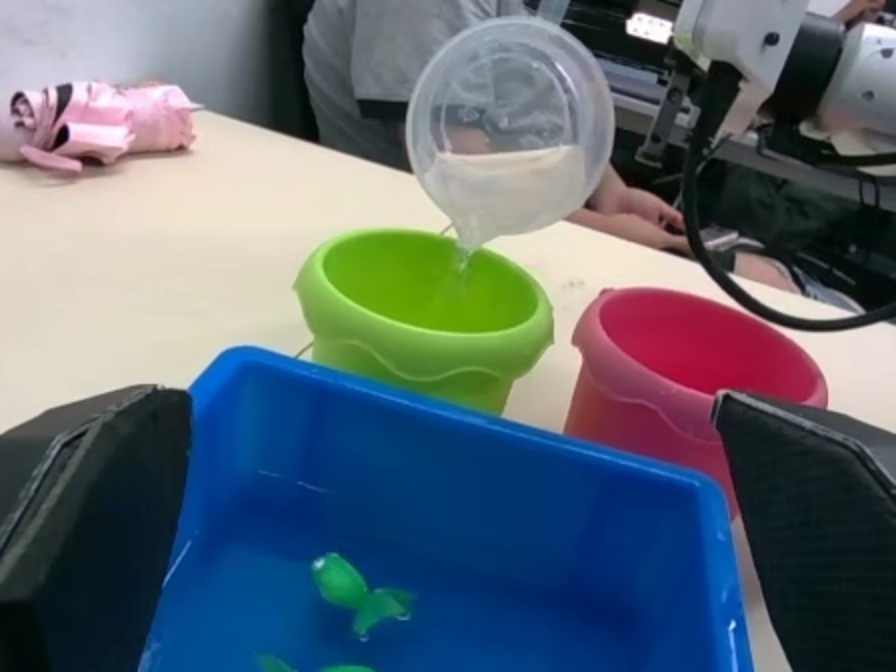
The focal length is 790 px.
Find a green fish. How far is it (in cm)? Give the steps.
Pixel: (343, 585)
Edges: (314, 577), (391, 619)
Size in the image = sqrt((391 - 314)^2 + (619 - 577)^2) = 88 px
True size: about 3.1 cm
Depth = focal length * true size / size in the image = 790 * 3.1 / 88 = 27.8 cm
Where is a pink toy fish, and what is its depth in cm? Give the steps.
Pixel: (49, 129)
Edges: (87, 83), (87, 157)
Size in the image = 157 - 83 = 74 px
True size: about 6.1 cm
Depth = focal length * true size / size in the image = 790 * 6.1 / 74 = 65.1 cm
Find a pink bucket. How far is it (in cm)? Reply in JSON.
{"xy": [631, 399], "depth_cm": 32.0}
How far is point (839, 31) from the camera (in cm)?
31.9
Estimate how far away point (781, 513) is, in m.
0.083
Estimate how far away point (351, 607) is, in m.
0.279
